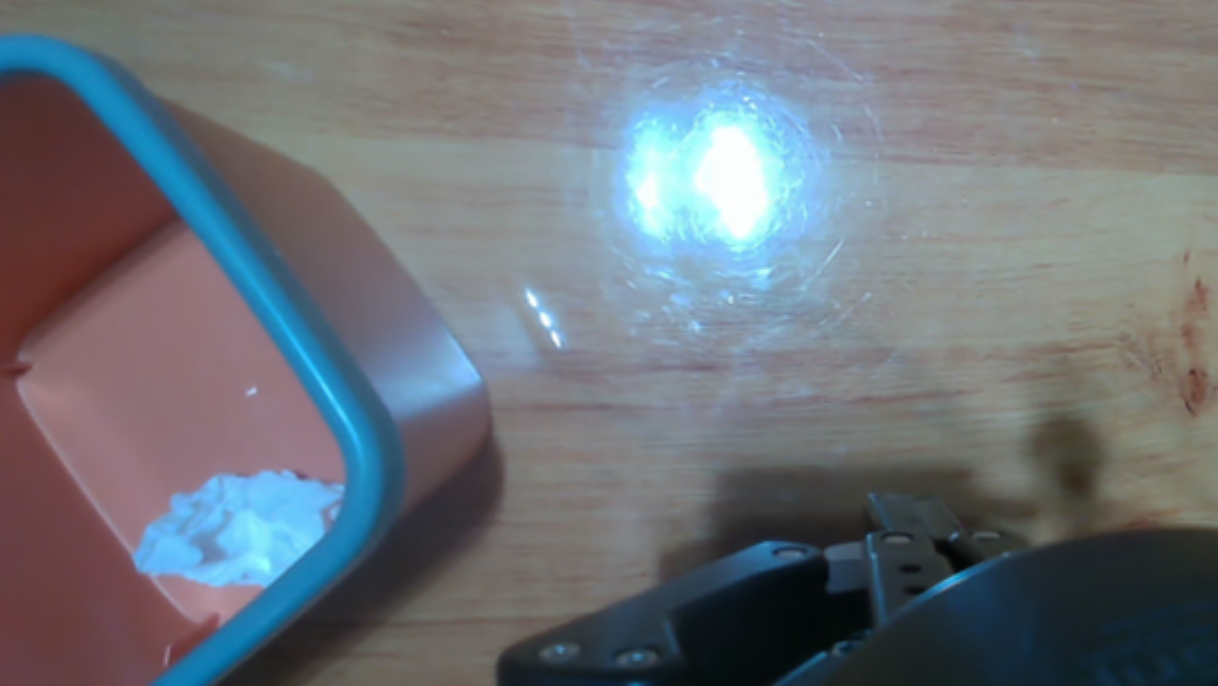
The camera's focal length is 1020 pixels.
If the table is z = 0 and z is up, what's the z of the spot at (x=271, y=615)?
roughly 15.0 cm
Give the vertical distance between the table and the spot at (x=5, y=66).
roughly 14.9 cm
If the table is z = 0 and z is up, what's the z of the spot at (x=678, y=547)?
roughly 0.0 cm
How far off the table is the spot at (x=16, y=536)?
roughly 4.5 cm
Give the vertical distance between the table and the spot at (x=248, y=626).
roughly 15.0 cm
